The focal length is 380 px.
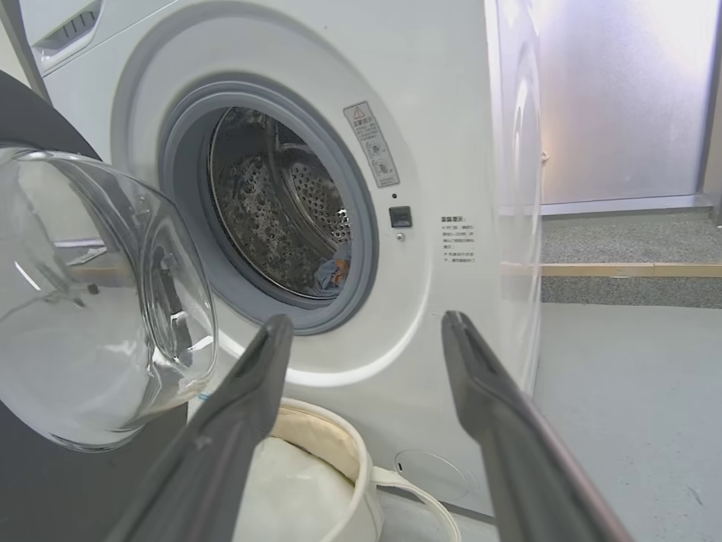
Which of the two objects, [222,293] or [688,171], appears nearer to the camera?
[222,293]

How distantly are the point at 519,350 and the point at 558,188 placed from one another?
0.861 meters

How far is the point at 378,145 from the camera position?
14.85 inches

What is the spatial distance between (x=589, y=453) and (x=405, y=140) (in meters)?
0.622

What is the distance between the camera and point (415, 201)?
1.269ft

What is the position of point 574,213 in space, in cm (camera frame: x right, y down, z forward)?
(64.6, -17.5, 114.8)

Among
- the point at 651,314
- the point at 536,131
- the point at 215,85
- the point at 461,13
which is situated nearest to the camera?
the point at 461,13

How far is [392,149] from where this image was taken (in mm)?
371

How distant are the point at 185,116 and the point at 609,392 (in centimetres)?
87.8

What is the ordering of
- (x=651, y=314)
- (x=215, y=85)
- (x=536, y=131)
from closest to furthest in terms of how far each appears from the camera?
(x=215, y=85)
(x=536, y=131)
(x=651, y=314)

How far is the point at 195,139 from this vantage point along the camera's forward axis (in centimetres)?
51.0

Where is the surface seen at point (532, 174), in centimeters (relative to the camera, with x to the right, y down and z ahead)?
(23.8, -13.4, 52.8)

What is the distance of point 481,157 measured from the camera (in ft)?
1.069

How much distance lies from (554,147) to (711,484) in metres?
0.910

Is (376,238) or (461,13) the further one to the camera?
(376,238)

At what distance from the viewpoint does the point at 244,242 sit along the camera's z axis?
0.653m

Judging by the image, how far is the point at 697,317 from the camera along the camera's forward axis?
34.64 inches

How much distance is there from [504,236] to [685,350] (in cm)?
73.4

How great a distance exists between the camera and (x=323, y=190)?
2.630 ft

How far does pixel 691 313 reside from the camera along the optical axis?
2.951 feet

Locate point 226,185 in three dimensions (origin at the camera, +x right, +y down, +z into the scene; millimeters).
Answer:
(-214, -135, 609)

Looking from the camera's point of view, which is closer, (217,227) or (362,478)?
(362,478)

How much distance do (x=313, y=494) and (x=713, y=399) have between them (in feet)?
2.436
